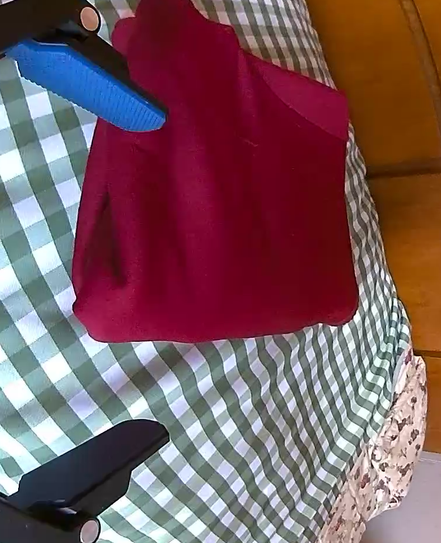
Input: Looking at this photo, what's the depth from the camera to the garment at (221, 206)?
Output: 8 inches
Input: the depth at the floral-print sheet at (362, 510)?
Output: 22 inches
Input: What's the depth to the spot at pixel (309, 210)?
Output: 11 inches
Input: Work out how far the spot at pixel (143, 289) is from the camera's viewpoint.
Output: 7 inches
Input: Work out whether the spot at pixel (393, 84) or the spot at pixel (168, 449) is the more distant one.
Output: the spot at pixel (393, 84)
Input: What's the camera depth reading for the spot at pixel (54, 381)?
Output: 7 inches
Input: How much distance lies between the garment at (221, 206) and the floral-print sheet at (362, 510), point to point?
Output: 26 inches
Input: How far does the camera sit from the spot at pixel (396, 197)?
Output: 21 inches
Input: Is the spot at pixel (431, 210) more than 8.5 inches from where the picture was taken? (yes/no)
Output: yes
